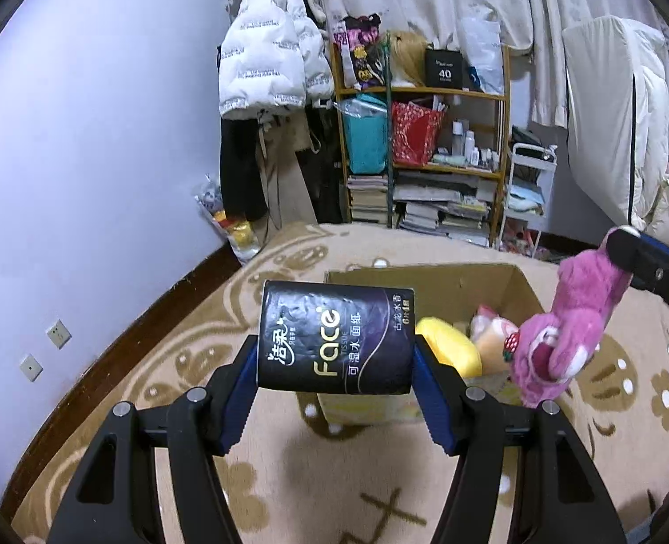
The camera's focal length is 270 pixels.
Q1. Pick the nearer of the spot at pixel column 426, row 444 and the spot at pixel column 333, row 376.
A1. The spot at pixel column 333, row 376

Q2. Please report the distance between the lens and the spot at pixel column 442, row 333.
A2. 0.245 metres

Q3. whats closer to the camera the spot at pixel column 190, row 244 or the spot at pixel column 230, row 479
A3. The spot at pixel column 230, row 479

Q4. is the spot at pixel column 106, row 250 further away than 2 metres from cam
A4. No

Q5. What's the distance from my viewpoint to the spot at pixel column 191, row 190?
A5. 1.077 metres

